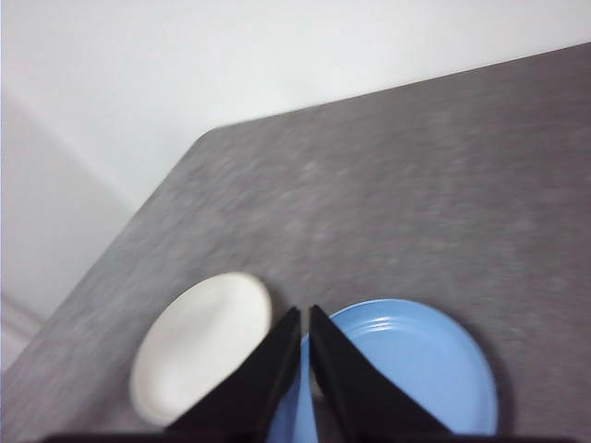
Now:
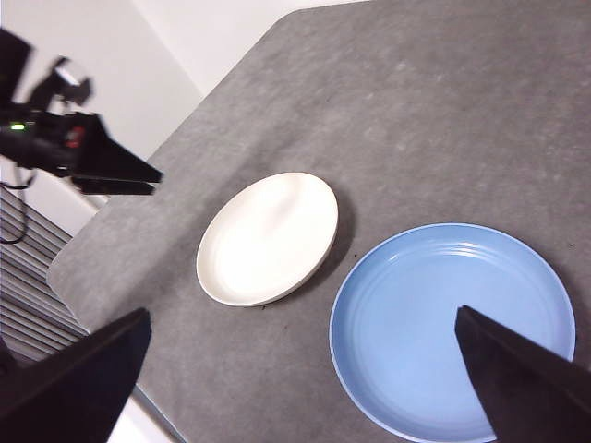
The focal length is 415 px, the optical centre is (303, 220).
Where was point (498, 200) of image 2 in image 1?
[408, 272]
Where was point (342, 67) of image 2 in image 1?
[259, 172]
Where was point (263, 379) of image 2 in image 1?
out of view
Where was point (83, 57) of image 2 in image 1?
[5, 192]
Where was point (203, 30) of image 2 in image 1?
[128, 153]
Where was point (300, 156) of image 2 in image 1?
[230, 258]
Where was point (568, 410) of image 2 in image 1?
on the gripper
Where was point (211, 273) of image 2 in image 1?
[150, 394]
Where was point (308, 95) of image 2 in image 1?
[232, 200]
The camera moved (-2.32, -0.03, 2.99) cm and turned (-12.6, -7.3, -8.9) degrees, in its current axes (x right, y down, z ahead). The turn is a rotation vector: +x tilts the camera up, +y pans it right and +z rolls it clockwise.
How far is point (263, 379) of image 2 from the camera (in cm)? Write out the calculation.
Same point in image 1: out of view, so can't triangulate
Depth ≈ 42.4 cm
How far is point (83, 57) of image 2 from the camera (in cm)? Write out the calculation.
Same point in image 1: (5, 192)
Lens distortion: small
Without the rotation = (5, 192) rotated by (12.6, 7.3, 8.9) degrees = (81, 62)
Parallax in y = 62 - 57 = 5 px, too small to triangulate
Depth ≈ 123.4 cm
